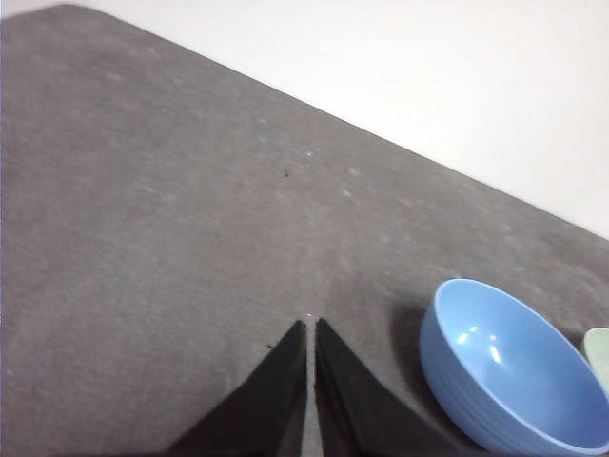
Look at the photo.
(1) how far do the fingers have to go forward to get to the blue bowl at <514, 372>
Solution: 17.0 cm
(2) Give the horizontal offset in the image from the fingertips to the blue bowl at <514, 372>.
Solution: right 15.5 cm
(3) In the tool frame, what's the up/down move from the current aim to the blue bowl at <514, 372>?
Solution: down 15.0 cm
